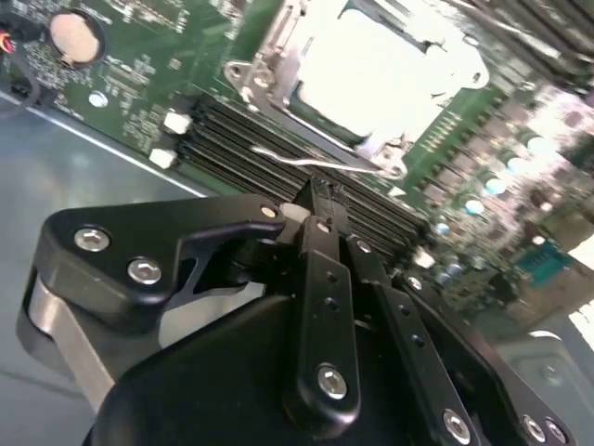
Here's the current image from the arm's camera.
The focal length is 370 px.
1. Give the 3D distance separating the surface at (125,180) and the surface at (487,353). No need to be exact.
0.16 m.
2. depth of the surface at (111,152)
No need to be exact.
0.18 m.
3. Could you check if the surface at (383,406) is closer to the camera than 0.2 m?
Yes.
